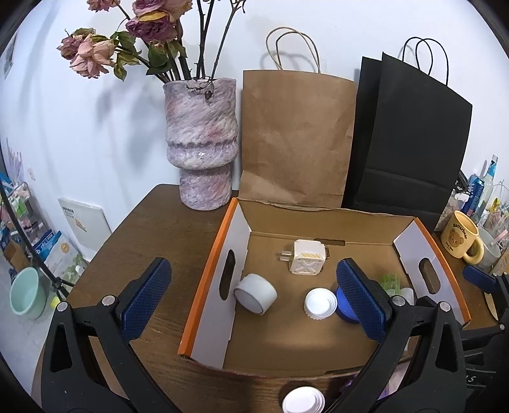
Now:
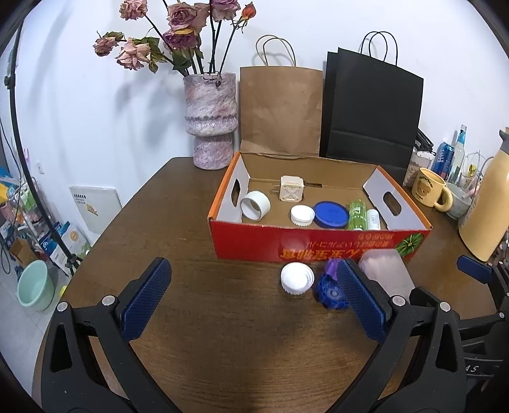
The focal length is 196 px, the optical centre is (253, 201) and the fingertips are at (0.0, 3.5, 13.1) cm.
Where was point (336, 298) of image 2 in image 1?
out of view
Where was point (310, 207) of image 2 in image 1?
[330, 292]
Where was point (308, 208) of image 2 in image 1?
[329, 293]
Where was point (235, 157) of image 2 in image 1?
[230, 208]
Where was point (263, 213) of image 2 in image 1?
[265, 308]
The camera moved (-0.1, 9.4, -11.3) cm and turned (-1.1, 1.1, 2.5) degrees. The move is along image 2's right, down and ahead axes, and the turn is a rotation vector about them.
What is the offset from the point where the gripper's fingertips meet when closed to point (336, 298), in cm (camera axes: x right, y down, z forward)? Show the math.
Same point in image 1: out of view, so can't triangulate
Depth ~ 18.5 cm
Right of the camera ~ 9.2 cm
Down from the camera ~ 10.8 cm
From the fingertips = (right, down, depth) - fingertips = (9.2, 10.8, 18.5) - (0.0, 3.5, 13.1) = (9.2, 7.3, 5.4) cm
If I closed now, would that point be between the fingertips? no
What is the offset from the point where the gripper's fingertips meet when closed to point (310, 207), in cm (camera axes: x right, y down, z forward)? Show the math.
Same point in image 1: (330, 292)
Lens distortion: too large to triangulate
Depth ~ 32.8 cm
Right of the camera ~ 9.8 cm
Down from the camera ~ 1.0 cm
From the fingertips = (right, down, depth) - fingertips = (9.8, 1.0, 32.8) - (0.0, 3.5, 13.1) = (9.8, -2.5, 19.7) cm
If I closed now, would that point be between the fingertips? no
